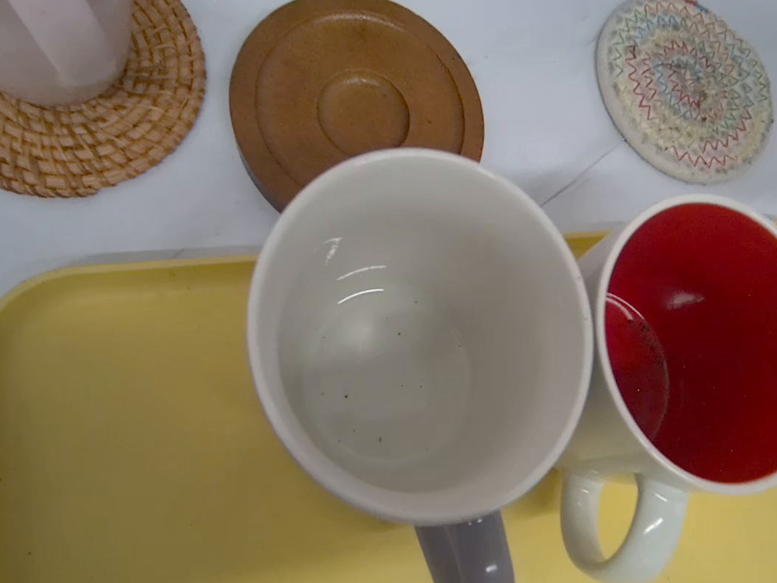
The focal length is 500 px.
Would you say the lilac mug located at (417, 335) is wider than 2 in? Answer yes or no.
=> Yes.
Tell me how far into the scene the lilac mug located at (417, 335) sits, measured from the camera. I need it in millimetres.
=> 199 mm.
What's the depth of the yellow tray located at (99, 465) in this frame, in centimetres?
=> 17.5 cm.
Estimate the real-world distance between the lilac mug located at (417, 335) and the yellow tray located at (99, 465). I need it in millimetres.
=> 123 mm.
